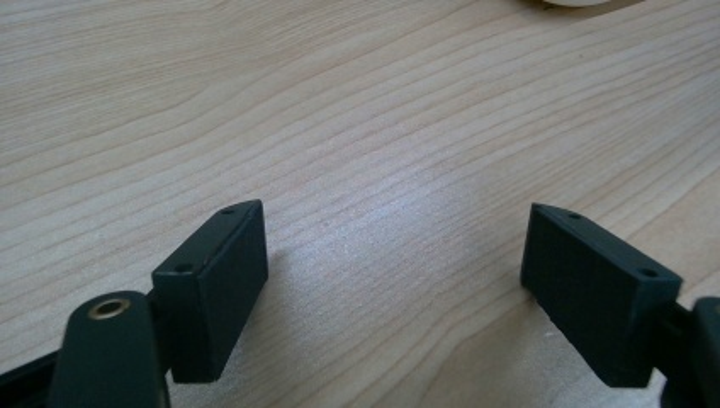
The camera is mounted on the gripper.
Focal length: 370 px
does pixel column 444, row 63 exceed 4.6 in in distance from the camera
Return a boolean.
Answer: true
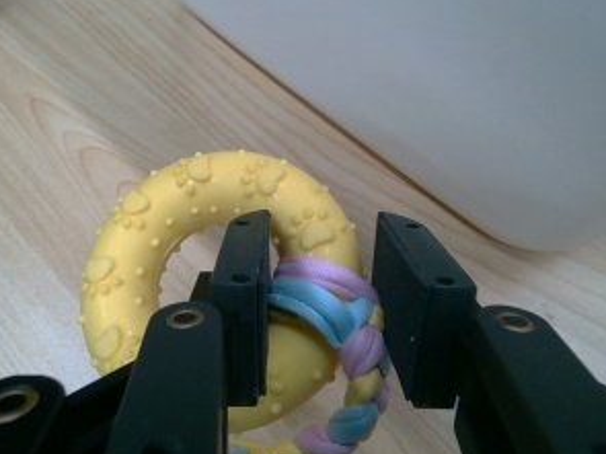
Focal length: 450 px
does pixel column 602, row 350 exceed 4 in in distance from the camera
Return a boolean.
Answer: true
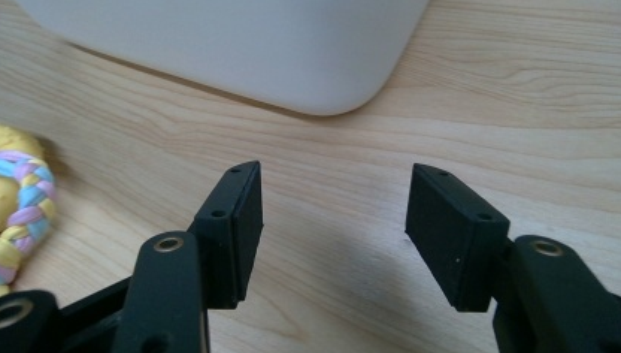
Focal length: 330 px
does pixel column 185, row 144 exceed 3 in in distance from the camera
Return a boolean.
Answer: true
